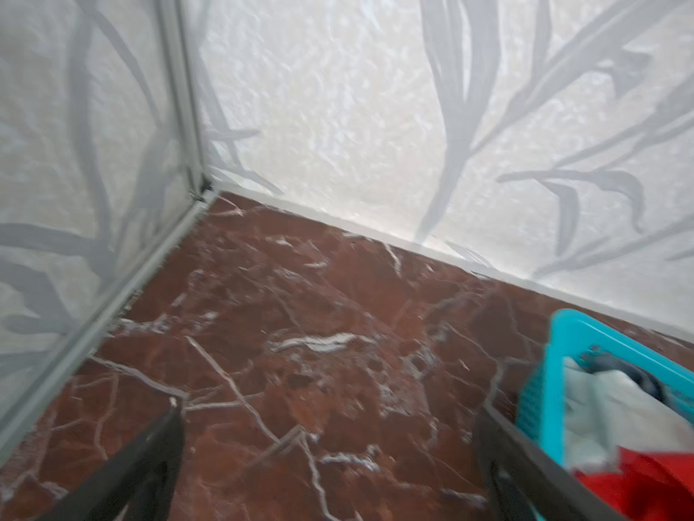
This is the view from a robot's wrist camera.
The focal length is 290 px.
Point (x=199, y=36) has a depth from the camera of 14 inches.
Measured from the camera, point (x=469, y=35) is 13 inches away.
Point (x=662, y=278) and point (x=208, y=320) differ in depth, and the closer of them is point (x=208, y=320).
